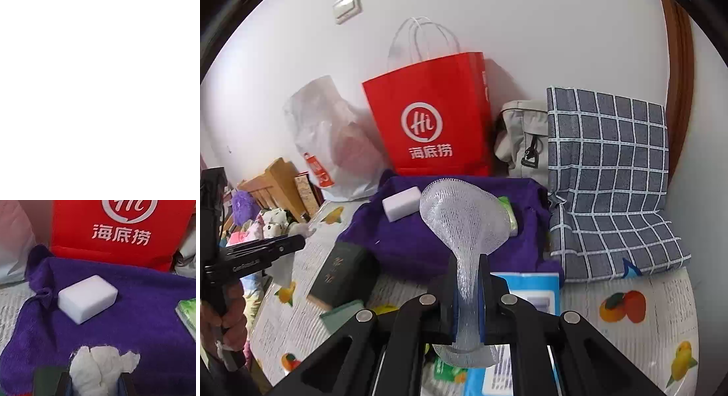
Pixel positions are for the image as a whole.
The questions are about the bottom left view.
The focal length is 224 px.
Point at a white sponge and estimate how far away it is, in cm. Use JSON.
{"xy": [87, 298], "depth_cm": 31.7}
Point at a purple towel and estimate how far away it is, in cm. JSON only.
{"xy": [153, 332], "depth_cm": 34.2}
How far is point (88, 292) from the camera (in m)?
0.325
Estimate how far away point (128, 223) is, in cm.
33.0
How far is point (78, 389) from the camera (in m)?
0.109
